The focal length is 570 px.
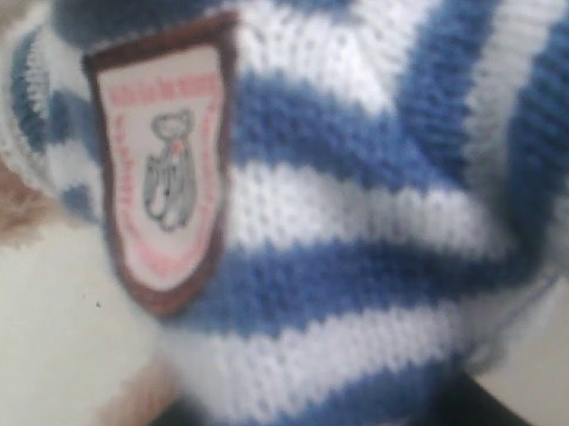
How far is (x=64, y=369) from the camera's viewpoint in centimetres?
33.3

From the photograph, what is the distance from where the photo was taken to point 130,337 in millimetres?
305

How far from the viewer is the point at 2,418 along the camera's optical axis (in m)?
0.372

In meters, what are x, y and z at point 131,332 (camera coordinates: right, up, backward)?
(-0.078, -0.061, -0.304)

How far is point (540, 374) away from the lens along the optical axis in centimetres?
21.3

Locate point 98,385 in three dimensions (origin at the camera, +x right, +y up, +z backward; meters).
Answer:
(-0.101, -0.094, -0.324)

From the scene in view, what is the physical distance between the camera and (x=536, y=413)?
21.7 centimetres

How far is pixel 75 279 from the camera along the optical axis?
1.017ft

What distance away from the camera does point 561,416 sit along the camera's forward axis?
0.213m

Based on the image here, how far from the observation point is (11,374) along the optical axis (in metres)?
0.356

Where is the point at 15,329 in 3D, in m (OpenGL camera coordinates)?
(-0.153, -0.066, -0.343)

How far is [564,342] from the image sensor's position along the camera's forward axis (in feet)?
0.677
